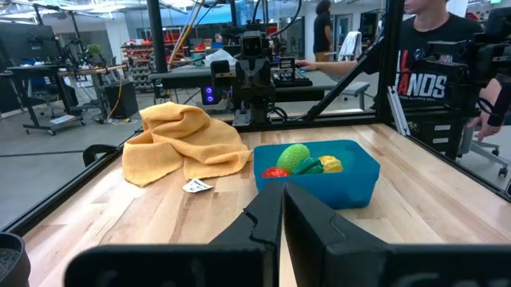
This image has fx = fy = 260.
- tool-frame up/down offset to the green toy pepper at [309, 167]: Down 12.5 cm.
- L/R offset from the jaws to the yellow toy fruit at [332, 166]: Right 12.2 cm.
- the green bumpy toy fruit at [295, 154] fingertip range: 35.5 cm.
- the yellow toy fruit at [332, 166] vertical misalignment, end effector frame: Down 13.4 cm.
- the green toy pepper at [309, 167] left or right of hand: Right.
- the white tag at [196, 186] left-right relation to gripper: Left.
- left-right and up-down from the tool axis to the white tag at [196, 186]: Left 13.2 cm and down 18.9 cm.
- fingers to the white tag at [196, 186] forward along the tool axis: 35.0 cm.
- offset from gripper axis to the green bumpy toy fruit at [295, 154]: Right 5.6 cm and down 11.4 cm.
